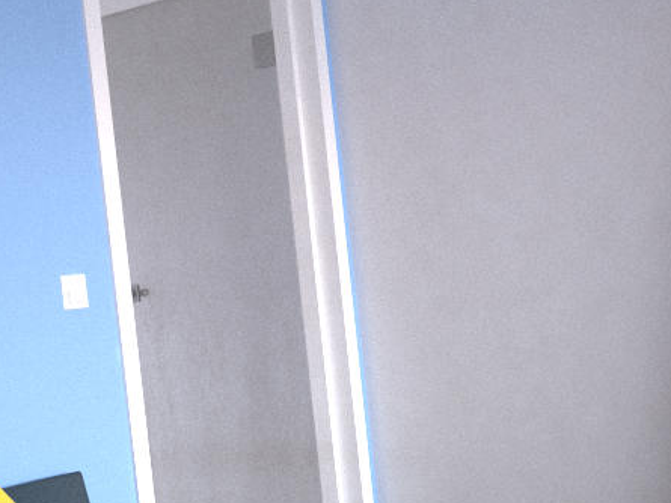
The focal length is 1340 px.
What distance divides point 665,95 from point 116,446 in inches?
65.7

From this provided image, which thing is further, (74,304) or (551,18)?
(551,18)

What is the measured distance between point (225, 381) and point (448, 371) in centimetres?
75

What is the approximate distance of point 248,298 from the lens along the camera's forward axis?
13.8 ft

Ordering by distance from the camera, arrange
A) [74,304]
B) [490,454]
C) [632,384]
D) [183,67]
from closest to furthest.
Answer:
[74,304] → [632,384] → [490,454] → [183,67]

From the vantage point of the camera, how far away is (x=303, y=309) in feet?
13.4

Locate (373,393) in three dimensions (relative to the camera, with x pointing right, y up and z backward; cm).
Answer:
(12, -44, -410)

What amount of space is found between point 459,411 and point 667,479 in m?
0.63

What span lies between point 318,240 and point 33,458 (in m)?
1.38

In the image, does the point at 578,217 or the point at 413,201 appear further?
the point at 413,201

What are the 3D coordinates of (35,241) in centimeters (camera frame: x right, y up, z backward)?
(-69, 2, -305)

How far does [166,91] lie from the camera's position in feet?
14.2

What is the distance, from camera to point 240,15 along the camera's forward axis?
13.7 feet

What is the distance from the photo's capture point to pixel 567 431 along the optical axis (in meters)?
3.75

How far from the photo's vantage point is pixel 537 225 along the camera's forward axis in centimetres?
378

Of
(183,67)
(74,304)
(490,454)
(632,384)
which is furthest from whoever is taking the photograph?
(183,67)

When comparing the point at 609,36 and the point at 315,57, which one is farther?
the point at 315,57

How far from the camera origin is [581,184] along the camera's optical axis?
3.71 metres

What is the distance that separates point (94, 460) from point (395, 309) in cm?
124

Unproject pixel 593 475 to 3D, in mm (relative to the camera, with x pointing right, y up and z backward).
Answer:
(706, -617, -3707)

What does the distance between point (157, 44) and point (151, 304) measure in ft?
2.77

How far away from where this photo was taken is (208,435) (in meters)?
4.29

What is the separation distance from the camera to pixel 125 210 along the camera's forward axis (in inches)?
175
